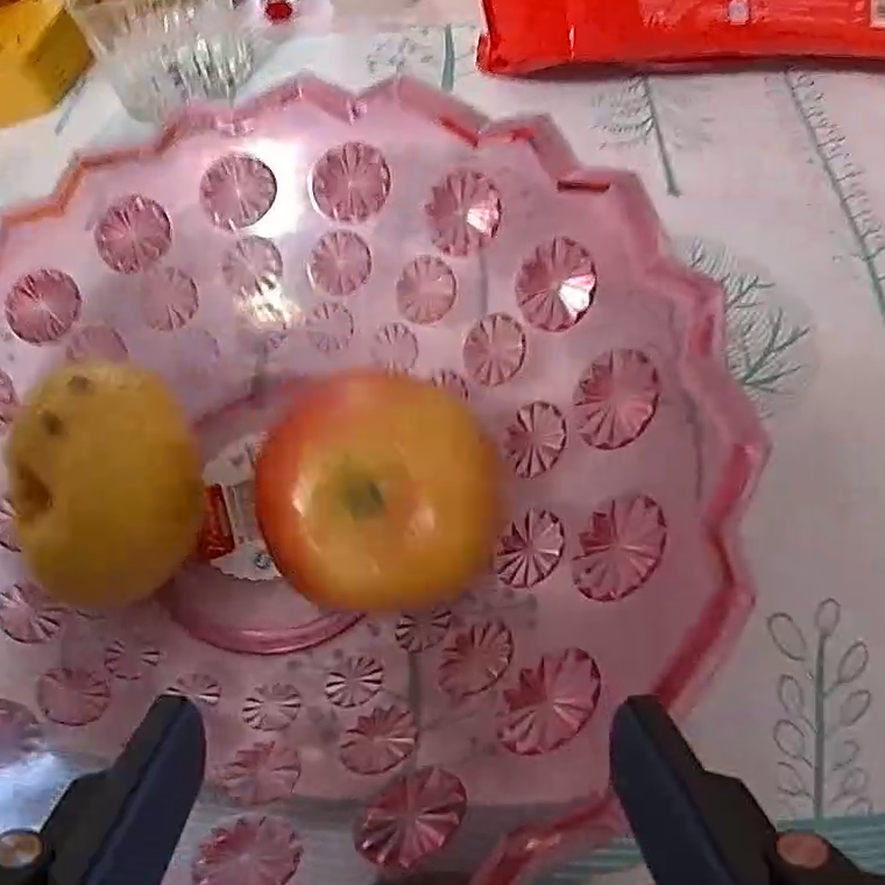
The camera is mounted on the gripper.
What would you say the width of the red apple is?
6.4 cm

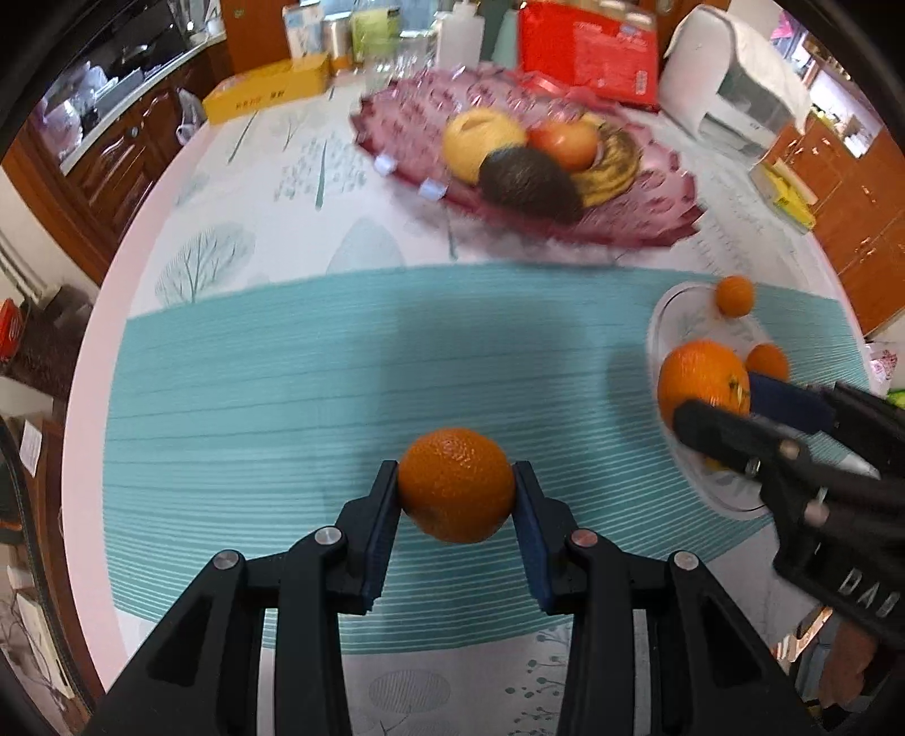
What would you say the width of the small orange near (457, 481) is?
3.6 cm

